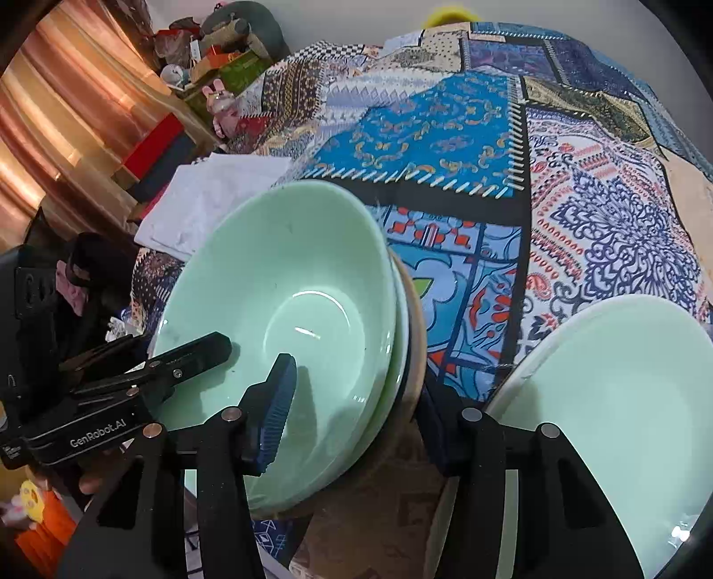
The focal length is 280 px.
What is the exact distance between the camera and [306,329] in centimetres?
14.4

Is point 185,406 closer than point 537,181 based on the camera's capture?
Yes

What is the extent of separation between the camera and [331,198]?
11.3cm

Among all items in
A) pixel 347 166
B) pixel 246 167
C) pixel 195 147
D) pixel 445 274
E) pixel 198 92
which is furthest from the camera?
pixel 198 92

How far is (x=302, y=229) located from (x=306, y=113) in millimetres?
715

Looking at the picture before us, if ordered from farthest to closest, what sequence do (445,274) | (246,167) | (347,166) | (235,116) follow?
(235,116) > (246,167) > (347,166) > (445,274)

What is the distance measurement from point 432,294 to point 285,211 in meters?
0.09

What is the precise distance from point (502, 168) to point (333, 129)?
32.5cm

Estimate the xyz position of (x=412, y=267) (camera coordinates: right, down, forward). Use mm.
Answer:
(39, -17, 163)

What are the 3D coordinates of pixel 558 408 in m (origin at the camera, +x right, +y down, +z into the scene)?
(0.082, 0.044, 0.078)

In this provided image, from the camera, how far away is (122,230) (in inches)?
42.17

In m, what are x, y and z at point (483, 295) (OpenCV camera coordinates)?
(0.074, 0.000, 0.138)

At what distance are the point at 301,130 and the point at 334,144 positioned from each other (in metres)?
0.43

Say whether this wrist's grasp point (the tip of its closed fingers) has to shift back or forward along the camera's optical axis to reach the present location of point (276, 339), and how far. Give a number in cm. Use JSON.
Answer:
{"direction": "forward", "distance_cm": 2.3}

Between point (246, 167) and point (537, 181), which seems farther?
point (246, 167)

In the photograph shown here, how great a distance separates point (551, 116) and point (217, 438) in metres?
0.35

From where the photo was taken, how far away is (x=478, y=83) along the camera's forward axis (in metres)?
0.24

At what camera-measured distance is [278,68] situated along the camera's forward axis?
0.61 metres

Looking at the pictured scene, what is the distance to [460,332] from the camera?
5.32 inches

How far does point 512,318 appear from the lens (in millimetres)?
124

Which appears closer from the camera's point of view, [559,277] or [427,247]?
[559,277]

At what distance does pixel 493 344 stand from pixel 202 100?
65.03 inches

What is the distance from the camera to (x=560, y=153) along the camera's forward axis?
0.15 metres

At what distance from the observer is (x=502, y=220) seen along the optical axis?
15.7cm

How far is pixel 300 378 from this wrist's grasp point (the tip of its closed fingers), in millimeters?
27

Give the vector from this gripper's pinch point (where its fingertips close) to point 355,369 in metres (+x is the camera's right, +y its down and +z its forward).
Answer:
(0.002, -0.003, -0.007)

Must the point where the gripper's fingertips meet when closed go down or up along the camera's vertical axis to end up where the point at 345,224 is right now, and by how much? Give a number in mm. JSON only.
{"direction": "up", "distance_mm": 67}
